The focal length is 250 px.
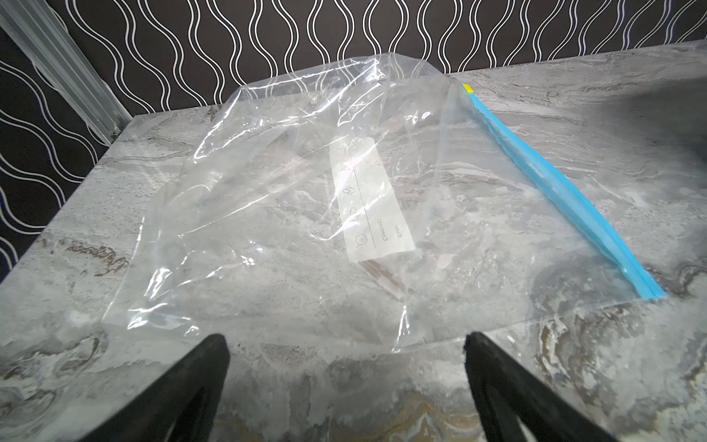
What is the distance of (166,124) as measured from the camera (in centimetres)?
33.4

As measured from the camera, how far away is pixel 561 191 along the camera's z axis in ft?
0.674

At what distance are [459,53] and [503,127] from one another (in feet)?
0.689

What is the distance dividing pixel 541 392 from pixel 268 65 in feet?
1.447

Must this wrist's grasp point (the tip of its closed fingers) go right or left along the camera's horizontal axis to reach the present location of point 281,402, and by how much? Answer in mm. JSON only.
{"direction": "left", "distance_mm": 36}

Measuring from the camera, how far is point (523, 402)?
67mm

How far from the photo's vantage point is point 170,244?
0.205 m

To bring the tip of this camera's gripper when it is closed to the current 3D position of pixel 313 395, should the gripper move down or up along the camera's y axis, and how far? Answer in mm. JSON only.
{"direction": "down", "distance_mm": 44}

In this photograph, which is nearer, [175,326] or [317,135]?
[175,326]

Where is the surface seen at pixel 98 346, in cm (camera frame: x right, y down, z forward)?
(-15.9, 8.2, 15.7)

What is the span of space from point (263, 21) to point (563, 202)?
0.406 metres

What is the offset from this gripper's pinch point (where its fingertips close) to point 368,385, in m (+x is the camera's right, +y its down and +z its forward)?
(0.011, 0.040, 0.040)

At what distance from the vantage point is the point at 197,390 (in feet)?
0.269

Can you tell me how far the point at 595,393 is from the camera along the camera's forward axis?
0.128 metres

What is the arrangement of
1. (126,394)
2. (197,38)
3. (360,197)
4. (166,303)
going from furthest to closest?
(197,38)
(360,197)
(166,303)
(126,394)

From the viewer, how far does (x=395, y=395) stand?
132 mm

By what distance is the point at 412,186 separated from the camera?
0.232 meters

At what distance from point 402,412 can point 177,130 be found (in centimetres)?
37.3

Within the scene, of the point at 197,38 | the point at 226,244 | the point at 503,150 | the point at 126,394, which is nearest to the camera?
the point at 126,394

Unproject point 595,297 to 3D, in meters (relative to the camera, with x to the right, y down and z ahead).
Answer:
(0.159, 0.054, 0.159)

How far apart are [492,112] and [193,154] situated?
1.191ft

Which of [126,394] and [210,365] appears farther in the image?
[126,394]

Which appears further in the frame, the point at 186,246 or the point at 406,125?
the point at 406,125

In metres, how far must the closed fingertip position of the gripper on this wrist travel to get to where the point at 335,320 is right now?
0.066

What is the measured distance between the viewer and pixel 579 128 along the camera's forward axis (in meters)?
0.279

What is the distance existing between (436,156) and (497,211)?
0.080 meters

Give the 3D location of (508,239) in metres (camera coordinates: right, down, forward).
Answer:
(0.123, 0.022, 0.190)
